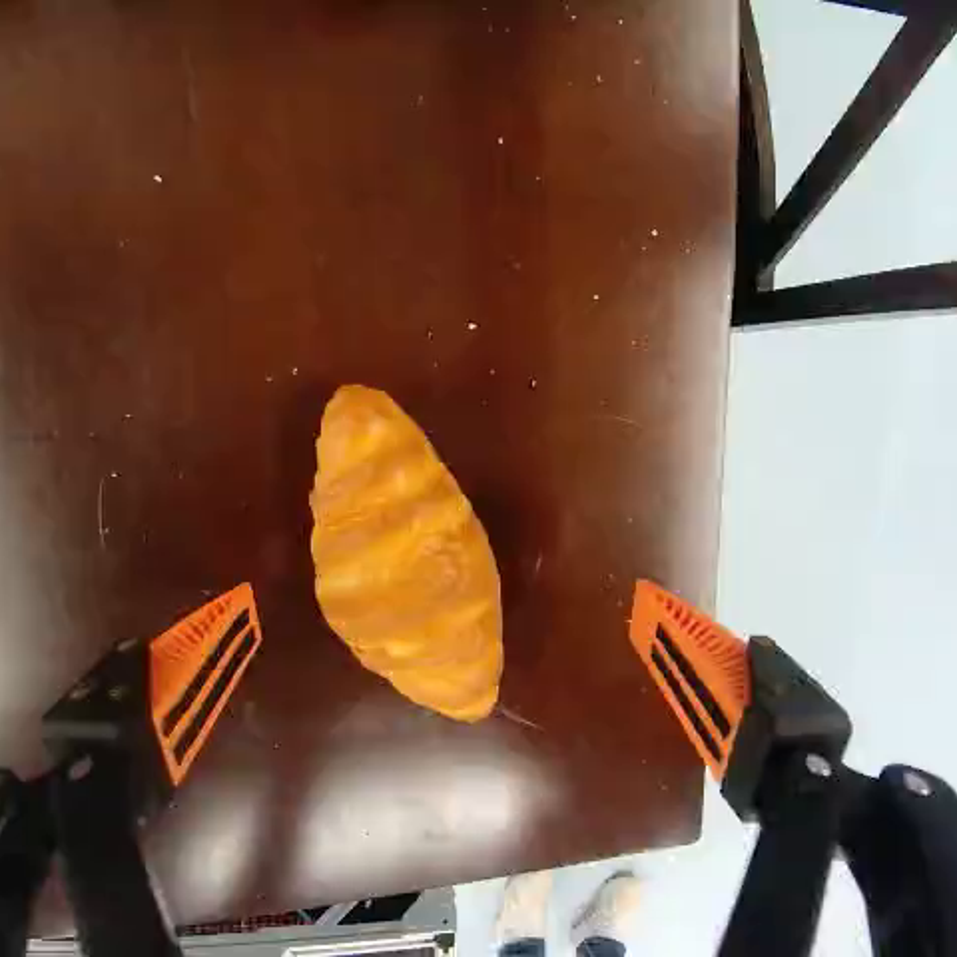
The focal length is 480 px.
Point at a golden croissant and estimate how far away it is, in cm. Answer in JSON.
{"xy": [405, 563], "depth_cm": 16.0}
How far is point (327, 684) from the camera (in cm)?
21.3
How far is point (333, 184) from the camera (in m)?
0.167
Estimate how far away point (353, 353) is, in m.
0.182
